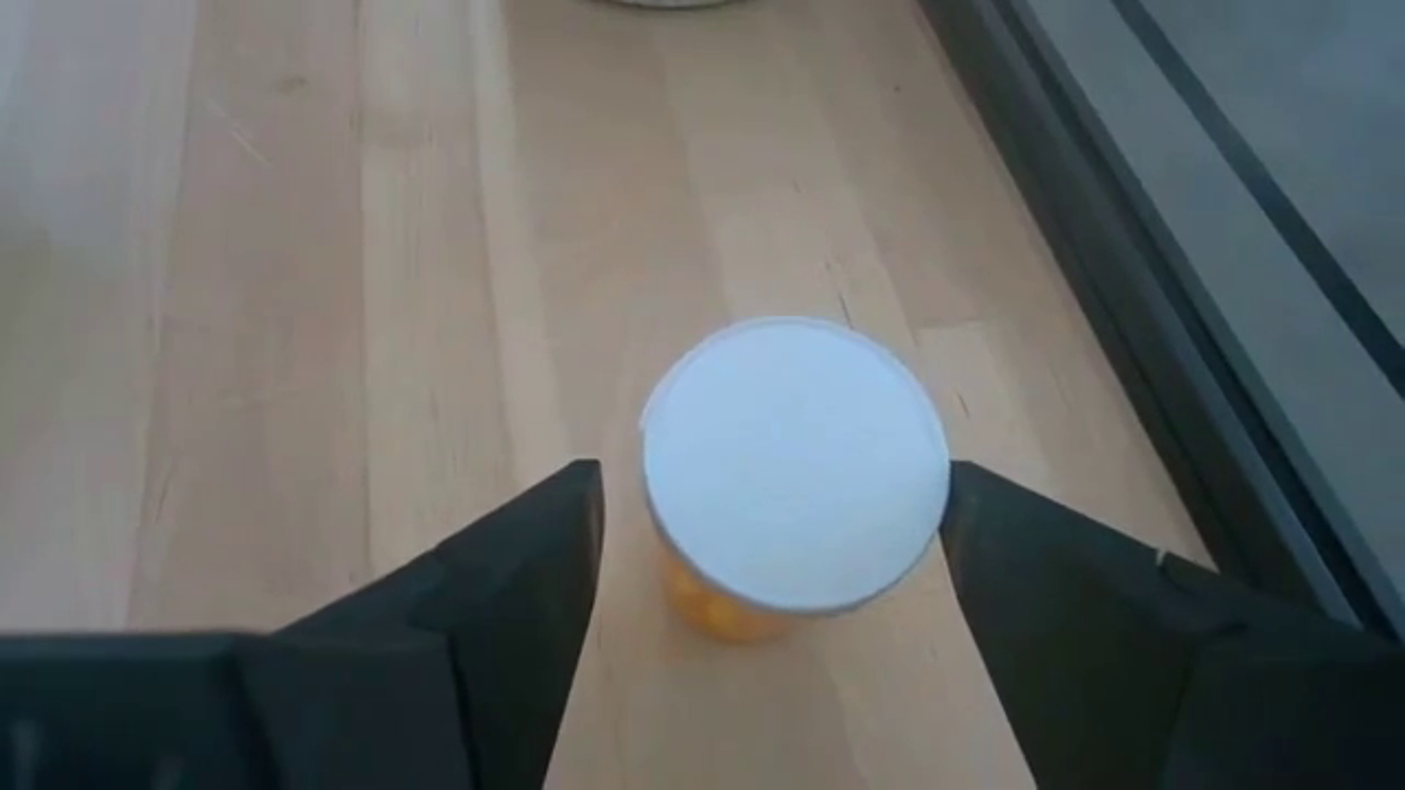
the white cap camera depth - 10.3 cm
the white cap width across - 4.5 cm
